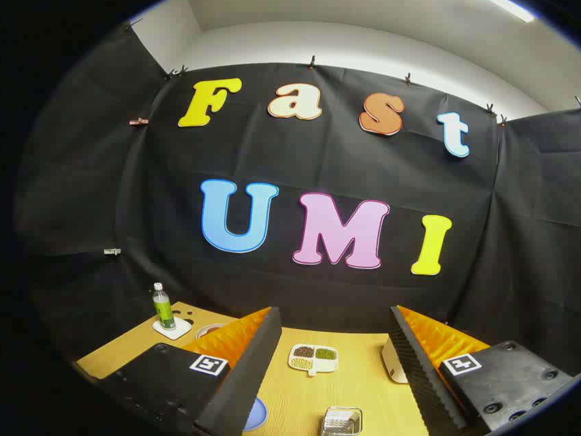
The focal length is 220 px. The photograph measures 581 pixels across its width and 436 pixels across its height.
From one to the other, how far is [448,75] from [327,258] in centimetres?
131.8

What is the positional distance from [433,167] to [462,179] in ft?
0.545

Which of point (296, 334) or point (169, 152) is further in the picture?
point (169, 152)

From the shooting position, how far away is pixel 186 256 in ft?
3.010

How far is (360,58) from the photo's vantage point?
0.819m

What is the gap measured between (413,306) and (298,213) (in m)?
0.698

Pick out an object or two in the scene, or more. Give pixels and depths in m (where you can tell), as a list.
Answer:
- wooden table [307, 404]
- tape roll [210, 330]
- blue plate [255, 414]
- green bottle [164, 306]: 0.645 m
- wire cutlery holder [341, 424]

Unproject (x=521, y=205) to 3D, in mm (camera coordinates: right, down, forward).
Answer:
(1037, -79, 607)

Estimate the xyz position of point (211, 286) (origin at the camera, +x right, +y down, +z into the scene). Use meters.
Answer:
(-0.365, 0.338, 0.911)

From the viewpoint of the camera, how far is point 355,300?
0.841 metres

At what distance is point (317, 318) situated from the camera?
0.862 metres

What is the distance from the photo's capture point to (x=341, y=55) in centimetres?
83.0

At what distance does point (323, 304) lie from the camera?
856 millimetres

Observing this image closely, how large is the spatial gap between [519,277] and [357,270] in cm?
78.3

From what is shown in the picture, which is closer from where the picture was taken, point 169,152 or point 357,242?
point 357,242

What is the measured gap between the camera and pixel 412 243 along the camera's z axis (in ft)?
2.653

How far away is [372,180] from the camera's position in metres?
0.818
